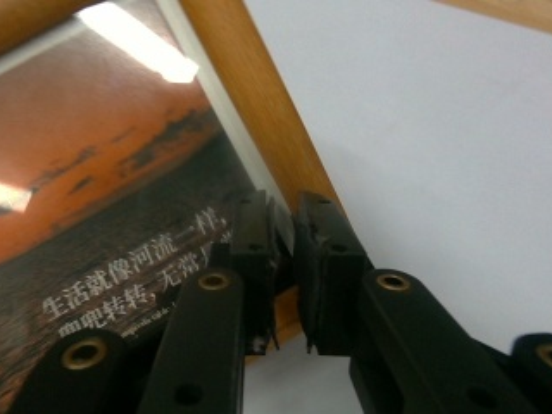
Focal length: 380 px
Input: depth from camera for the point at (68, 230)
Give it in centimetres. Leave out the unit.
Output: 10.9
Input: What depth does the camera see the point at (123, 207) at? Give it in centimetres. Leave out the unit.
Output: 11.2
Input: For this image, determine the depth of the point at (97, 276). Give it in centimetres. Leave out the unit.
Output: 11.0
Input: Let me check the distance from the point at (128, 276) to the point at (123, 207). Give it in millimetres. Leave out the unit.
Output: 21
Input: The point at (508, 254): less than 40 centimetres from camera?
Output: yes
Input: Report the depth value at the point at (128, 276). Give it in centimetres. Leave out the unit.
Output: 11.1
